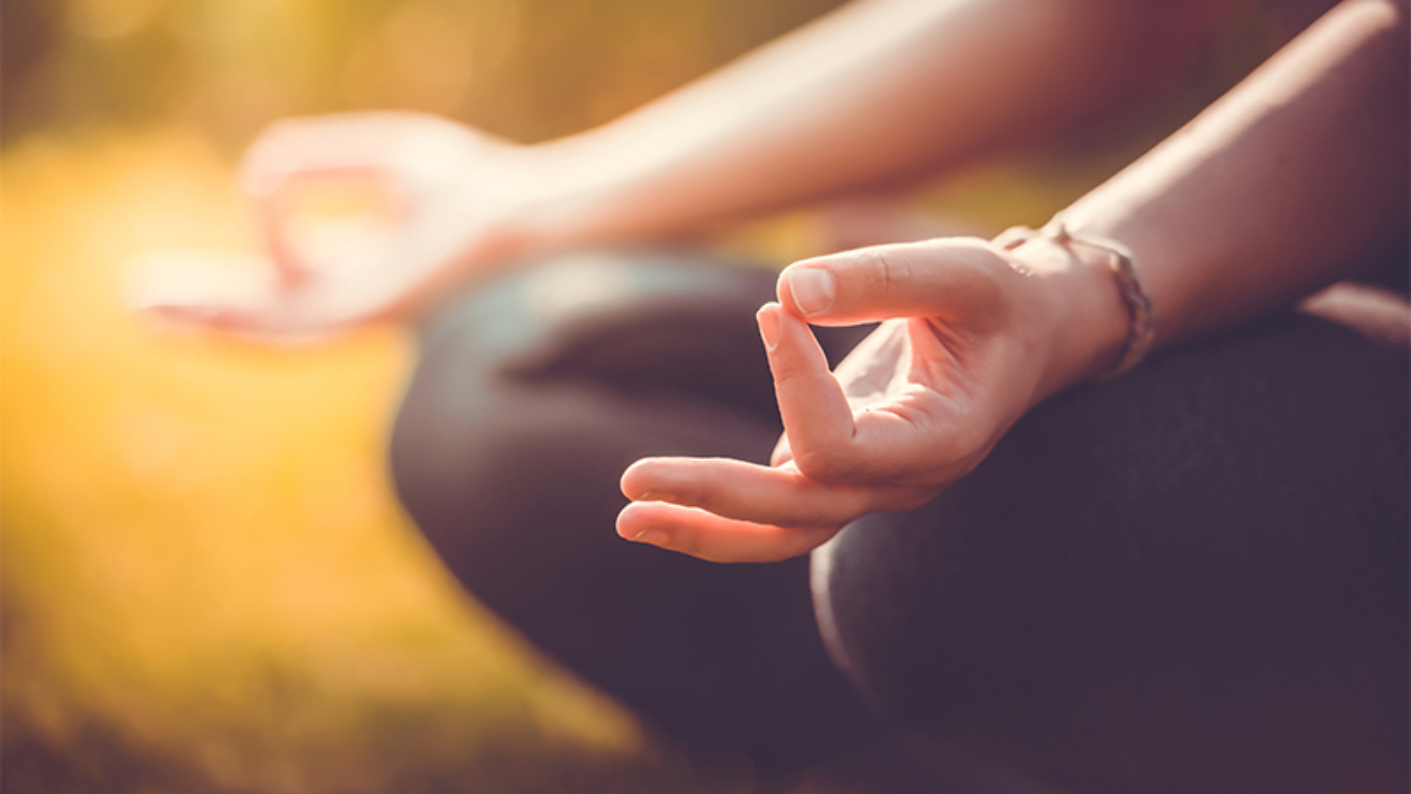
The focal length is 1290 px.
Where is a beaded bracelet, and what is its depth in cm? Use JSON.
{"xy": [1122, 277], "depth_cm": 39.6}
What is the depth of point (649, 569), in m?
0.581
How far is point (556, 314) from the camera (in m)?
0.582
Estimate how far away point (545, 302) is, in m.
0.591
